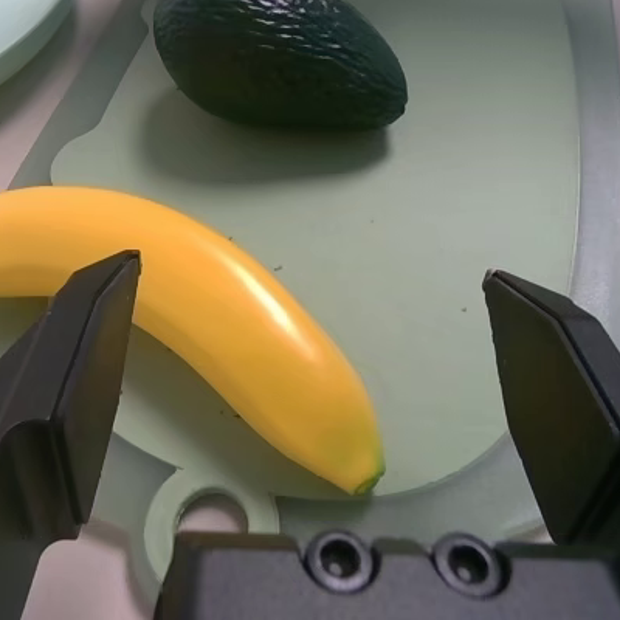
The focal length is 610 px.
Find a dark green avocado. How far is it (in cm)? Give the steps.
Location: (259, 42)
Opposite edges: (154, 34), (389, 47)
Size in the image = √((389 − 154)² + (47 − 34)²) = 235 px
True size ≈ 8.6 cm
Depth = focal length × true size / size in the image = 610 × 8.6 / 235 = 22.3 cm
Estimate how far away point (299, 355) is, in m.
0.156
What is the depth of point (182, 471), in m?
0.167
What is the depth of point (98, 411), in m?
0.097
